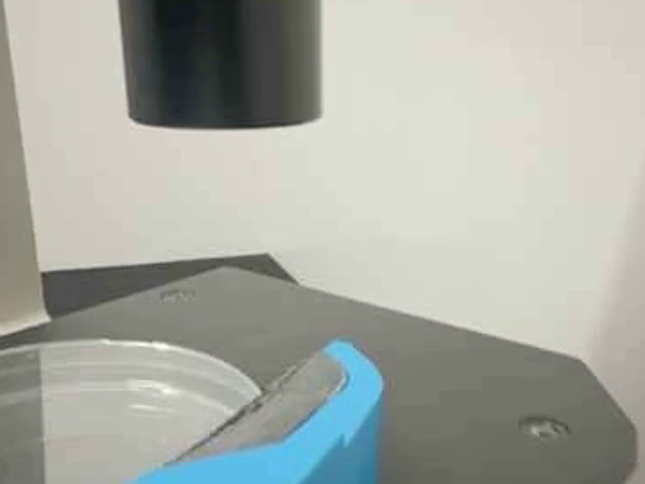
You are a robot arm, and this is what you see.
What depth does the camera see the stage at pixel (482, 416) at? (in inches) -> 8.1 in.
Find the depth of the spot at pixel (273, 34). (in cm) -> 17.3 cm.
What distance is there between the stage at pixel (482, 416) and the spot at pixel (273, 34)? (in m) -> 0.111 m.
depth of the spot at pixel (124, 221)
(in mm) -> 1026 mm.
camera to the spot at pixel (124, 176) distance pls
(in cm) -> 100.8 cm.
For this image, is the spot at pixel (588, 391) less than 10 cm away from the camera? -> Nope.
